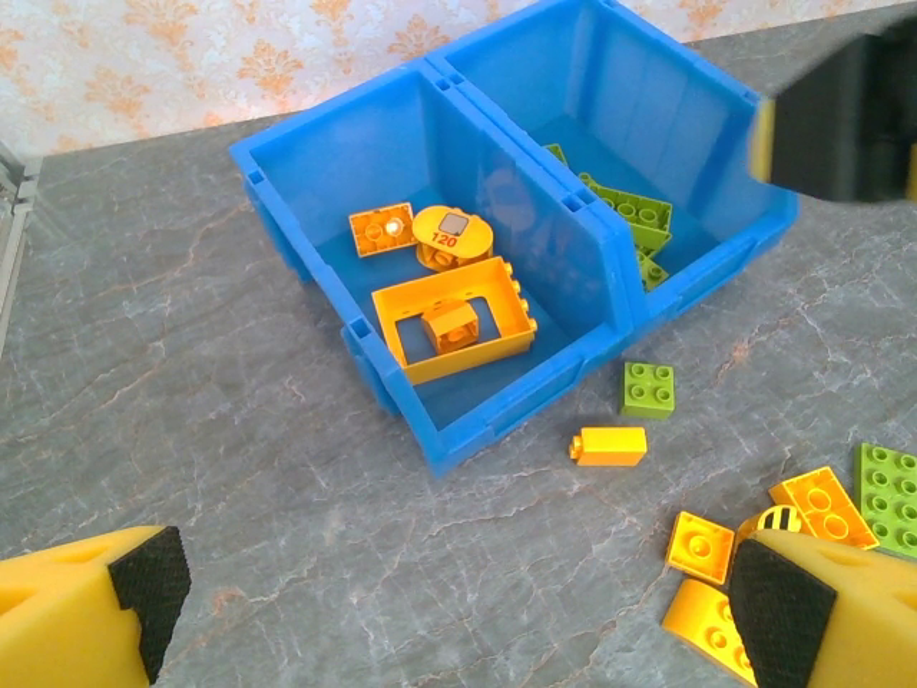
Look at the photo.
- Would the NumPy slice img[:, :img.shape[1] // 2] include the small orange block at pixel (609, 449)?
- no
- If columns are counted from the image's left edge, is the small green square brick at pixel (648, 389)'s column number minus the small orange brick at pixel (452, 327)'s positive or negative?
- positive
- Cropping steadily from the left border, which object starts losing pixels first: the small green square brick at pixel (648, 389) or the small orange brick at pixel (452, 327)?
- the small orange brick
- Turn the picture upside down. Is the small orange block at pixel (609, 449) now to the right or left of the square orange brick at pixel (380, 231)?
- left
